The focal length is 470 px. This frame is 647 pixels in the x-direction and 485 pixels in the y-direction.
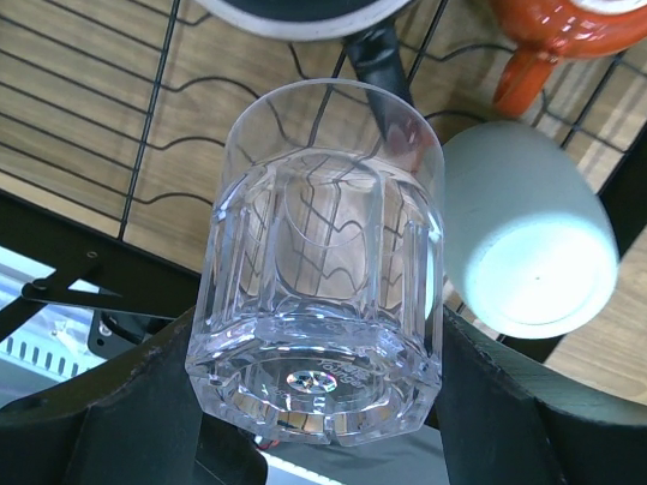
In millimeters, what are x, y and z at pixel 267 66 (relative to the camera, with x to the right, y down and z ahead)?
(-32, -100, 271)

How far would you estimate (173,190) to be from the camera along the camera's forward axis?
305 millimetres

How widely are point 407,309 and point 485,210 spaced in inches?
3.05

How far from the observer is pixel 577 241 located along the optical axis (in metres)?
0.155

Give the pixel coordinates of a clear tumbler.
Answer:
(321, 257)

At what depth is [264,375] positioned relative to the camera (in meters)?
0.108

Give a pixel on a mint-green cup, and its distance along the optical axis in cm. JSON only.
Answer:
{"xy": [529, 247], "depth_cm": 15.8}

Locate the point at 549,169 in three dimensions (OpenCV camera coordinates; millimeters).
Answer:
(88, -28, 182)

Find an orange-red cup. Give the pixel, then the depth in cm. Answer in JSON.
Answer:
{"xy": [575, 11], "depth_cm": 17.5}

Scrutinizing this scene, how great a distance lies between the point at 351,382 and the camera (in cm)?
10.8

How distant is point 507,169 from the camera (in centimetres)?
18.5

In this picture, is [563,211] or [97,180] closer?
[563,211]

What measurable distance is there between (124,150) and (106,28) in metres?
0.069

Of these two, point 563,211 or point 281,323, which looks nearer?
point 281,323

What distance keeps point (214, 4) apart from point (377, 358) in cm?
10.7

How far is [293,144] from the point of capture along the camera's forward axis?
5.09 inches

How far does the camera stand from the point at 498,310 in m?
0.169

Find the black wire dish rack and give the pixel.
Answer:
(53, 89)

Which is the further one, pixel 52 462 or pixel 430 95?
pixel 430 95

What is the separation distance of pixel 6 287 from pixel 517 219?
354mm

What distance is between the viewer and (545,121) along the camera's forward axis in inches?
10.49
